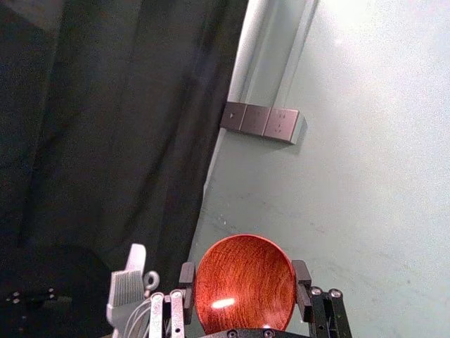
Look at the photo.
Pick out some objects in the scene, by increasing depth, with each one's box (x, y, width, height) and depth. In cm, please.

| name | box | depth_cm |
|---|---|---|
| gray pastry brush | [106, 270, 38, 65] | 26.9 |
| electrical socket panel | [221, 102, 83, 42] | 76.4 |
| black curtain | [0, 0, 247, 289] | 77.2 |

